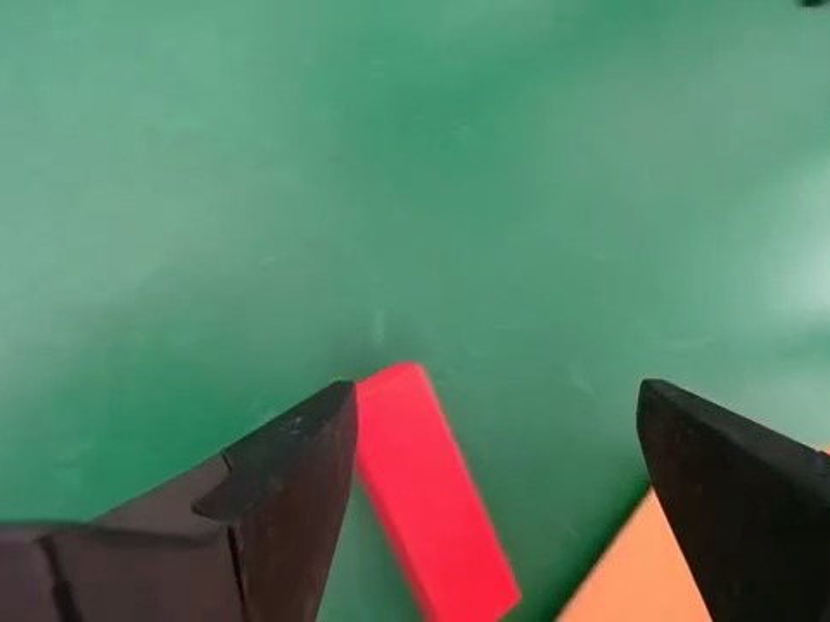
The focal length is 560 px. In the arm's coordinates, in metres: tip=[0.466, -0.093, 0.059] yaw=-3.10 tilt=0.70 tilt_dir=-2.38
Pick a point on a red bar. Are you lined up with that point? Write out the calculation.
Red bar: at (431, 493)
Spot straight below the gripper: (396, 403)
Gap right in the picture: about 0.010 m
Gap up in the picture: about -0.024 m
Picture right, in the arm's axes = (cos(yaw), sin(yaw)) = (cos(-3.10), sin(-3.10)) = (-0.999, -0.042)
Picture up, in the arm's axes = (-sin(yaw), cos(yaw)) = (0.042, -0.999)
Move = gap right * picture right + gap up * picture up = 0.010 * (-0.999, -0.042) + (-0.024) * (0.042, -0.999) = (-0.011, 0.024) m
New position = tip + move = (0.466, -0.093) + (-0.011, 0.024) = (0.455, -0.069) m
Length of the move = sqrt((-0.011)^2 + 0.024^2) = 0.026 m
Lined up (within 0.02 m)? 0.026 >= 0.02, so no
